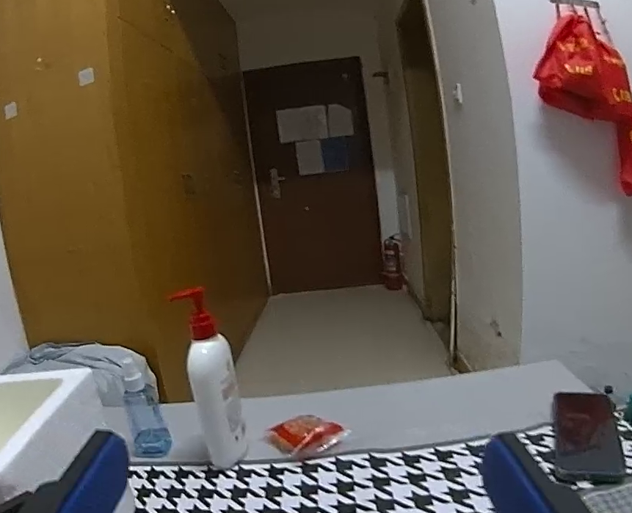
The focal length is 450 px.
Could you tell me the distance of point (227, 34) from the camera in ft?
10.870

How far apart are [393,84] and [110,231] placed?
8.224 ft

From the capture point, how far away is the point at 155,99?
1.788 meters

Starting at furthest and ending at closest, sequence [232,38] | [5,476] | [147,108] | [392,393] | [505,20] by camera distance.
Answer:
[232,38]
[147,108]
[505,20]
[392,393]
[5,476]

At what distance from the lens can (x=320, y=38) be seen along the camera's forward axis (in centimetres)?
371.0

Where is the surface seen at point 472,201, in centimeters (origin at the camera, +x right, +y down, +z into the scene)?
(65.2, -24.0, 179.9)

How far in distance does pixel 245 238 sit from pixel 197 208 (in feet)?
3.544

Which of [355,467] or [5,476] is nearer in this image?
[5,476]

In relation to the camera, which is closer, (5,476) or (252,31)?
(5,476)

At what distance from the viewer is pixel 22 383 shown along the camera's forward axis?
34.7 cm

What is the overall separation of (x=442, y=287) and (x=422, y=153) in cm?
89.5

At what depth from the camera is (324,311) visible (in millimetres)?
3482

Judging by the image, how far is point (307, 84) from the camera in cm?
379.1

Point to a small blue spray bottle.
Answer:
(142,410)

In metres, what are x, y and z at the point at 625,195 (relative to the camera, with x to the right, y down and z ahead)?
(1.038, -0.236, 1.250)

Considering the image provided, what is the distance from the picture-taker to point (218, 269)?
8.346 ft

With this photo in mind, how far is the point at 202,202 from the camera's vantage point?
2362mm

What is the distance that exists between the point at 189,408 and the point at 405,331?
239.4cm
